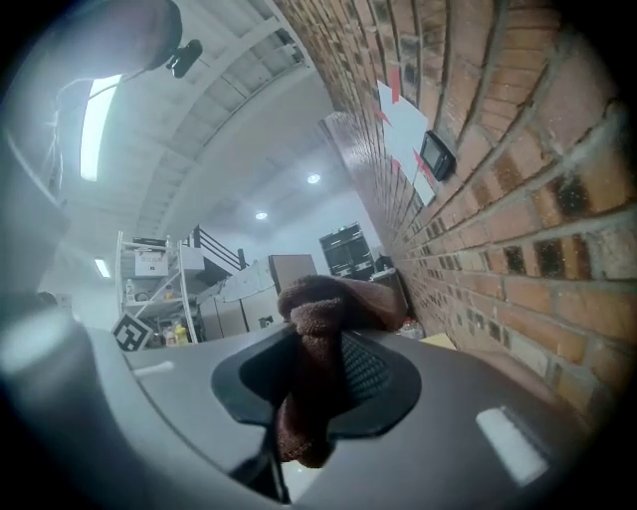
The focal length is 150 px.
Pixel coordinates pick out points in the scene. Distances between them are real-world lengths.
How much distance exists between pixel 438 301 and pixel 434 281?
130mm

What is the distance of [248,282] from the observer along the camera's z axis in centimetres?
217.2

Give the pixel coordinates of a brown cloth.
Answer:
(324, 298)

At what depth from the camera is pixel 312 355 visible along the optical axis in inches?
3.60

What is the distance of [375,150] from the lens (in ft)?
2.342

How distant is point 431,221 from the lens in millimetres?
460

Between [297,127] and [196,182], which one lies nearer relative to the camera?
[297,127]

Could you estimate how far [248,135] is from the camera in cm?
107.7

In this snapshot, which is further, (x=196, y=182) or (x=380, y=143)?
(x=196, y=182)

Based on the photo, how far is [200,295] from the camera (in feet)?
9.755

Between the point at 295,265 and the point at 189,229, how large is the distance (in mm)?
1714

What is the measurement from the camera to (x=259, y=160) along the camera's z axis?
1.328 m

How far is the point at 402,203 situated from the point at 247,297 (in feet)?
7.703

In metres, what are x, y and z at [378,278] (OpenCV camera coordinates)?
(0.903, 0.444, 2.148)

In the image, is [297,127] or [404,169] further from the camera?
[297,127]

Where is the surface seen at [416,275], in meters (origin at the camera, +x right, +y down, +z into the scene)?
(0.783, 0.213, 1.070)

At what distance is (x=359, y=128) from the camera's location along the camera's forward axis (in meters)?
0.758

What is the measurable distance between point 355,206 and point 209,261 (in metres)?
5.461
